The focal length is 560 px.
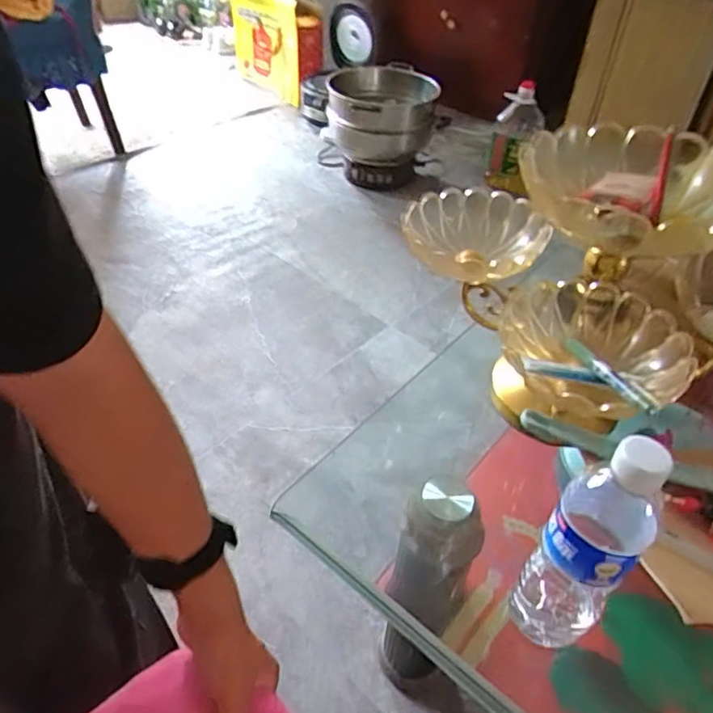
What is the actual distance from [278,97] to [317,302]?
1187 millimetres

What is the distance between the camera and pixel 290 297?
144.6cm

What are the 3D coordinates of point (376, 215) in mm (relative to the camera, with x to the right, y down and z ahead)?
(59, -423, 1680)

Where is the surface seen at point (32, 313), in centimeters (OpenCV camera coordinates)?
(-16.9, -2.3, 29.2)

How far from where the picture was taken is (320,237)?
1.625m

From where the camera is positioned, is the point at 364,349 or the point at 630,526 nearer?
the point at 630,526

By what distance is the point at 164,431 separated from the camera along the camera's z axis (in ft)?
1.105

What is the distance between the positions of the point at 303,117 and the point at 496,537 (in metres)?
1.768

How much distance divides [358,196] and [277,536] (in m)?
1.156

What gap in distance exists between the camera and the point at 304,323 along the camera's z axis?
137.6 cm

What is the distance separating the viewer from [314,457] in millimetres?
1112

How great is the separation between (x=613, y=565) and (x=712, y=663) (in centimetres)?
43.7

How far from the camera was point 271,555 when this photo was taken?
95.7cm

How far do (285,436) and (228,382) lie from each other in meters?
0.197

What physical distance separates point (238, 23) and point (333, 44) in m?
0.414

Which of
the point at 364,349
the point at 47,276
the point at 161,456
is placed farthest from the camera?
the point at 364,349

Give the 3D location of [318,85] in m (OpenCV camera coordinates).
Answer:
(-0.126, -0.910, 1.878)

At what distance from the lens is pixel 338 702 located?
0.815 metres

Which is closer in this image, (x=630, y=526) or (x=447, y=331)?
(x=630, y=526)

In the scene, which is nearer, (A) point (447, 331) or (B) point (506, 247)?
(B) point (506, 247)

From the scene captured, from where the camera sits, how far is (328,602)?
90.2 centimetres

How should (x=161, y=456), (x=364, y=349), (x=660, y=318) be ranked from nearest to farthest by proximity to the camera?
(x=161, y=456) < (x=660, y=318) < (x=364, y=349)

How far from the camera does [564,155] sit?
557mm
